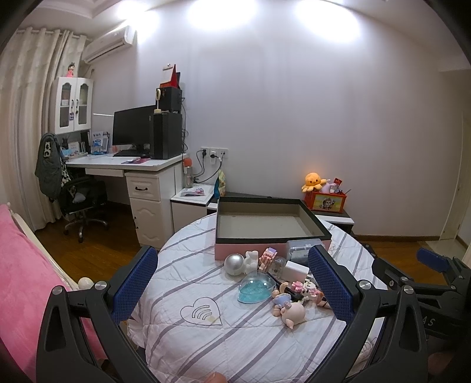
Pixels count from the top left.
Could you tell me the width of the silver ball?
Around 3.7 cm.
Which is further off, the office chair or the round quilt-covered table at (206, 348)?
The office chair.
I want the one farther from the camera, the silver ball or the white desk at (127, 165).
The white desk.
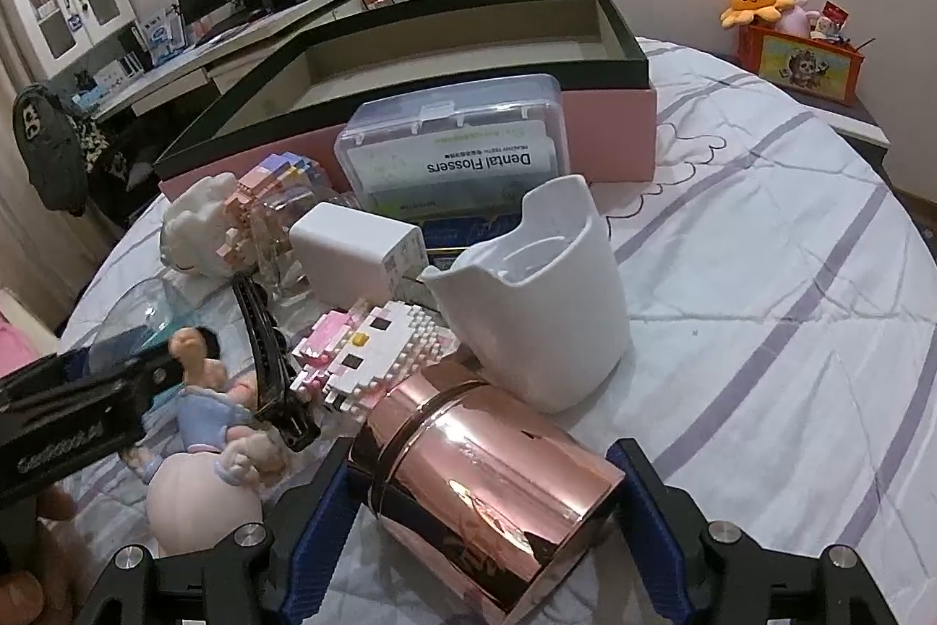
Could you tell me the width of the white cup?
Around 4.6 cm.
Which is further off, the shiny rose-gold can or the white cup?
The white cup.
